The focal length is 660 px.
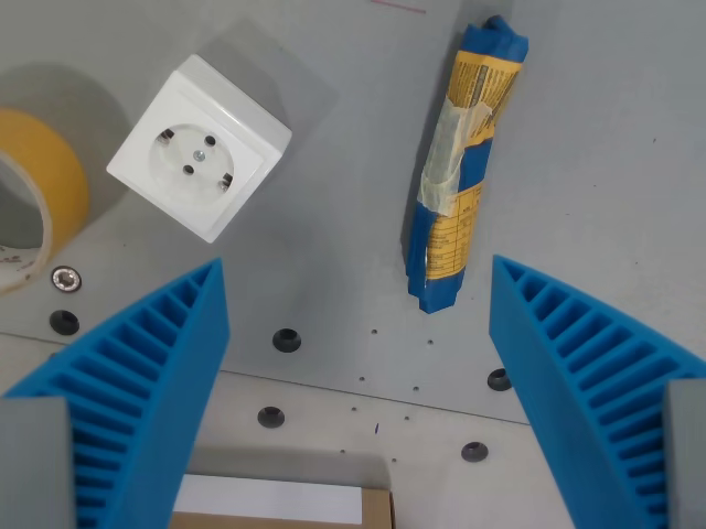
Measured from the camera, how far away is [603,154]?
37.0cm

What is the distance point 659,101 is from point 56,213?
0.32 meters

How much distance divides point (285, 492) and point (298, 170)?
8.94 inches

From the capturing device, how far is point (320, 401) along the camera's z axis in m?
0.44

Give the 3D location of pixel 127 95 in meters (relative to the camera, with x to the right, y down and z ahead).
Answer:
(-0.120, -0.092, 0.353)

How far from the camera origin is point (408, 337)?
420 millimetres

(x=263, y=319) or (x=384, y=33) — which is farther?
(x=263, y=319)

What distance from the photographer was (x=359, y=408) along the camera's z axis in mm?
442

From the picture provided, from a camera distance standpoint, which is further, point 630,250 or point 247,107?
point 630,250

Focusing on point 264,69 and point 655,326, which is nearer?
point 264,69

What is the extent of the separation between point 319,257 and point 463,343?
0.11 metres

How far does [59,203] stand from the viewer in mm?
341

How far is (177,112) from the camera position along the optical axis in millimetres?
309

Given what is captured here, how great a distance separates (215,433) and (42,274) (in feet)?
0.49

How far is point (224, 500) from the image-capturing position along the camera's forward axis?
451 mm

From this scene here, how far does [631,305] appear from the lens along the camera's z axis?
0.41 metres

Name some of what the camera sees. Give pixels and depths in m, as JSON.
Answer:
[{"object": "white label", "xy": [275, 504], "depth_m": 0.452}, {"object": "grey table", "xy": [331, 276], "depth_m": 0.400}, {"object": "white socket block", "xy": [201, 148], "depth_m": 0.331}, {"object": "blue bag", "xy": [461, 166], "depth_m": 0.340}]

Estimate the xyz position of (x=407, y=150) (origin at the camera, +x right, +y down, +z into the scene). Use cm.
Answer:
(2.8, -6.7, 36.7)
